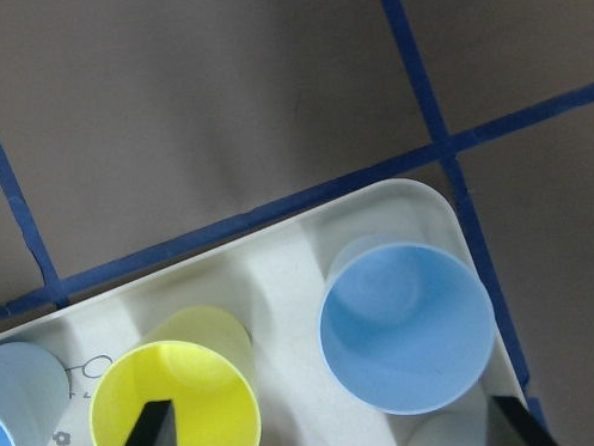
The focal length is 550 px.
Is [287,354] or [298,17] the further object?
[287,354]

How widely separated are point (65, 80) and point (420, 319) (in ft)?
0.777

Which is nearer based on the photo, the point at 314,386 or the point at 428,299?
the point at 428,299

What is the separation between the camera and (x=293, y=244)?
1.040 ft

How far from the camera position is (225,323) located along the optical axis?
29.6 cm

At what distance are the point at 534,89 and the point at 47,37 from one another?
0.890 ft

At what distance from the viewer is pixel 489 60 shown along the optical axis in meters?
0.307

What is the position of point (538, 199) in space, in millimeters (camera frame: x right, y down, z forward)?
(138, -14, 319)

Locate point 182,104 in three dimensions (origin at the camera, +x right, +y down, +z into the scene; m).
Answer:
(-0.064, -0.066, 0.308)

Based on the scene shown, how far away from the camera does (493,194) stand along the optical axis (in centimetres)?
31.8

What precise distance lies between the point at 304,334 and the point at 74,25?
0.216 meters

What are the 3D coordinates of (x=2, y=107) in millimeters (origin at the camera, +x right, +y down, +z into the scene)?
(-165, -65, 306)

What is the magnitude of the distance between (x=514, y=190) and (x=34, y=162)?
273mm

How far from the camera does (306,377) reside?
32.9cm

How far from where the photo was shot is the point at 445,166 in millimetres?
315

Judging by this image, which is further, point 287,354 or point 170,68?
point 287,354

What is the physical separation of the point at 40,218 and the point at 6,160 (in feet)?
0.121

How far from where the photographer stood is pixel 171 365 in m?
0.312

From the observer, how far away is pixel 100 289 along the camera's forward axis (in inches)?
12.65

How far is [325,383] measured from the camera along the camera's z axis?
32.9 cm

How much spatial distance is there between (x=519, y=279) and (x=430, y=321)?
68 mm
